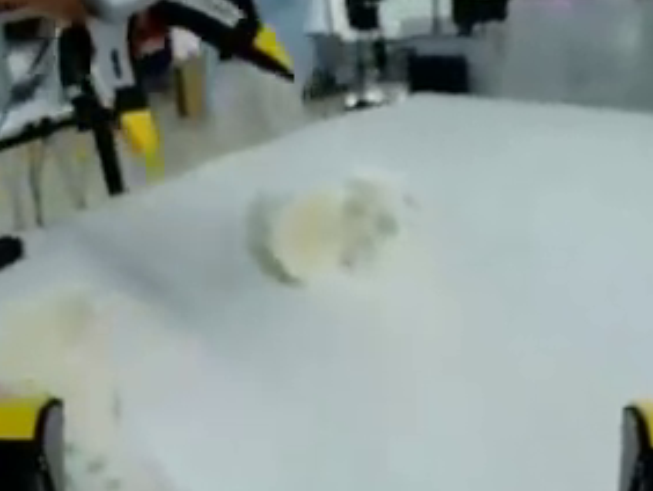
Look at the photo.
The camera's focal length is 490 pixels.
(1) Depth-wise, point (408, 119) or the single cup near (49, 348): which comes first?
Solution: The single cup near (49, 348)
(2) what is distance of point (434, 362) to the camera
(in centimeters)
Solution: 30.9 centimeters
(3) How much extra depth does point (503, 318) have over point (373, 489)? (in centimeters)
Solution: 11.4 centimeters
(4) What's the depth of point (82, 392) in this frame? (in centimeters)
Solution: 19.1 centimeters
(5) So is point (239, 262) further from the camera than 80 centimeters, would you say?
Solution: No
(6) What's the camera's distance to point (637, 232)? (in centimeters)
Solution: 41.7 centimeters
